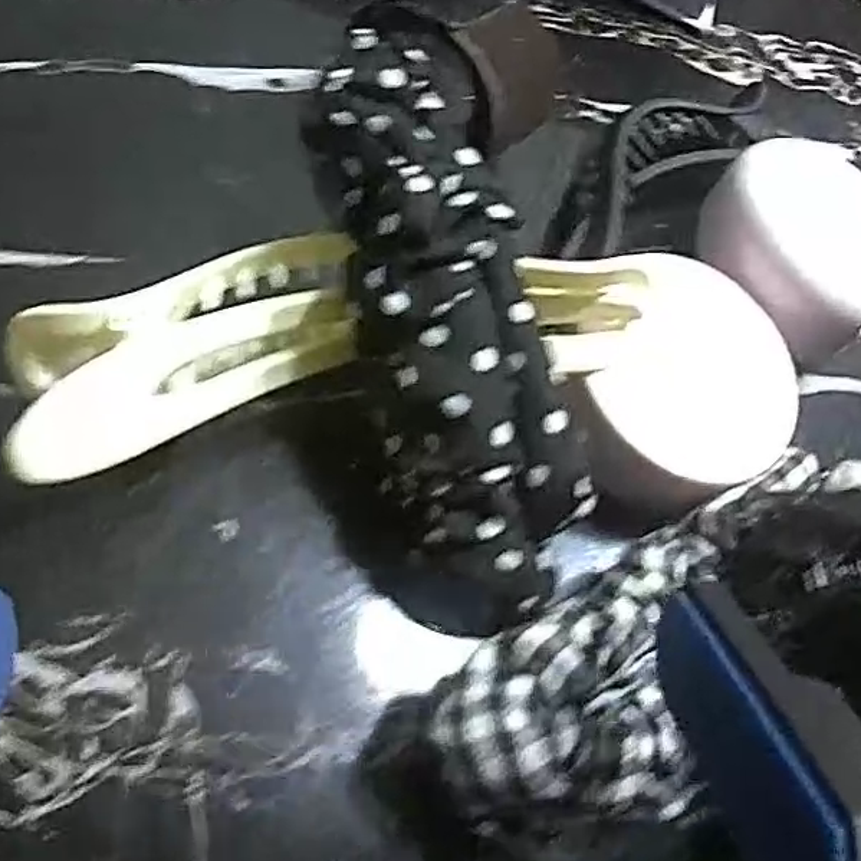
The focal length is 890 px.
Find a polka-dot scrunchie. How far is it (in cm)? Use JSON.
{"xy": [482, 444], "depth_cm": 12.9}
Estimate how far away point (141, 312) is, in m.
0.14
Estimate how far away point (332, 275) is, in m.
0.15
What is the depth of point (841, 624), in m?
0.12
